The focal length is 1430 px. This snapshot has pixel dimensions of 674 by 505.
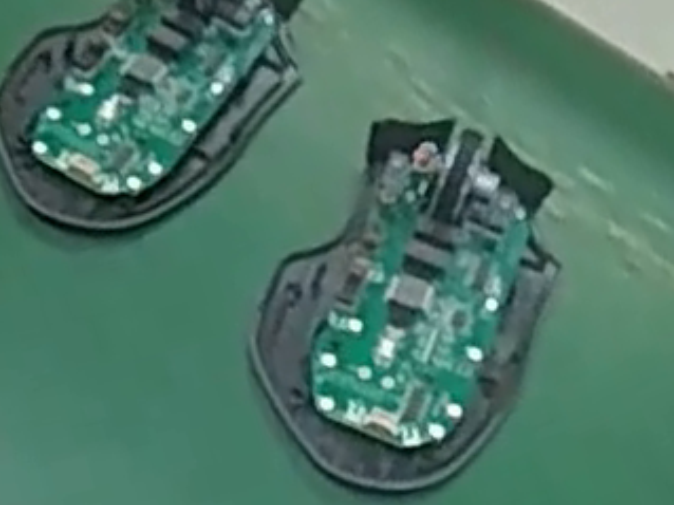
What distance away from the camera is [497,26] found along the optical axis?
0.490 metres

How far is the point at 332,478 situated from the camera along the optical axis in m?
0.396

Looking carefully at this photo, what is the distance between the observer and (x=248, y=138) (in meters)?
0.451

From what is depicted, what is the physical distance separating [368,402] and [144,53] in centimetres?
13.4

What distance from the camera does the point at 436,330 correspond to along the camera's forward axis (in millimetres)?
418

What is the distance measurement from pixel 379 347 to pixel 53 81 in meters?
0.133

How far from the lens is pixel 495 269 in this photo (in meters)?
0.431

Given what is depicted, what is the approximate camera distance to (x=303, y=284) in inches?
16.65

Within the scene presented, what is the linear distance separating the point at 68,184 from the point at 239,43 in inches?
3.01

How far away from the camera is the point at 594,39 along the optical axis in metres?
0.489

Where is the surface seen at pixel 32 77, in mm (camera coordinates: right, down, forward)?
(-96, -55, 446)

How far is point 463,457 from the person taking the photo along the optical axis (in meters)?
0.404

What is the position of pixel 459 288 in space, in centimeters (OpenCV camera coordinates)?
(3.6, 1.0, 42.4)

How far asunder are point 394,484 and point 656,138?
154 millimetres

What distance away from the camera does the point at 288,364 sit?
40.8 centimetres

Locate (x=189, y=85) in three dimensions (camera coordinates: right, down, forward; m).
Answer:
(-0.046, -0.052, 0.447)

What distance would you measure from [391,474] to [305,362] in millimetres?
39
